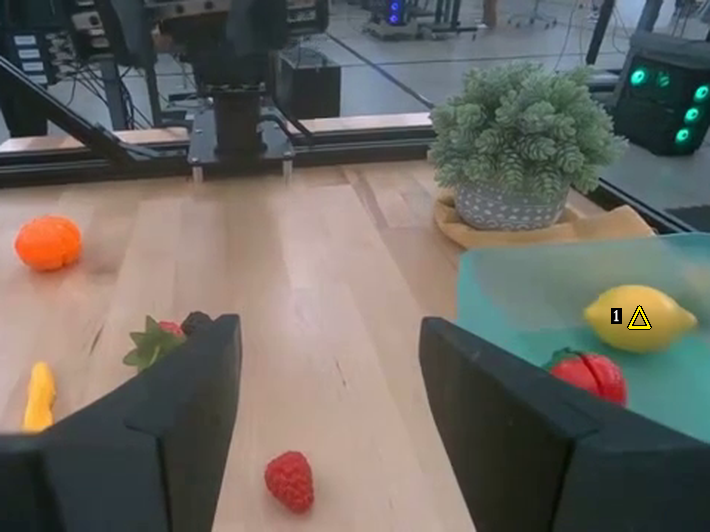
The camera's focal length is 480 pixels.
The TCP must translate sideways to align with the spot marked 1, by 20.6 cm right.
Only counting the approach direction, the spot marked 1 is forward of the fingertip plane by 16.8 cm.
